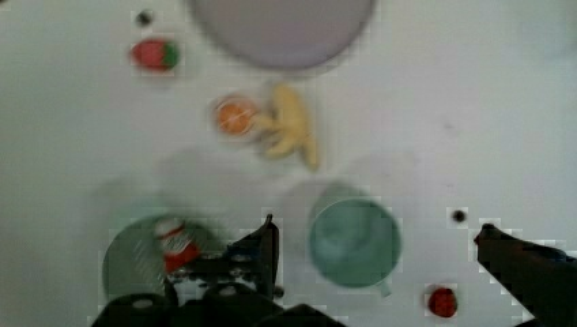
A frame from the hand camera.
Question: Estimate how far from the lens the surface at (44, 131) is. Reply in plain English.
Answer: The distance from the camera to the surface at (44, 131) is 57.9 cm.

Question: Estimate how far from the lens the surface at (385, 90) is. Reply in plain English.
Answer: The distance from the camera to the surface at (385, 90) is 58.2 cm.

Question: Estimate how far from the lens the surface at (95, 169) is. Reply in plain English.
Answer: The distance from the camera to the surface at (95, 169) is 57.5 cm.

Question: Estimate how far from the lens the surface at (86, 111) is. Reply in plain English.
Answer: The distance from the camera to the surface at (86, 111) is 58.0 cm.

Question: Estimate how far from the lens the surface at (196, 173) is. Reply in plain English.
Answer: The distance from the camera to the surface at (196, 173) is 57.5 cm.

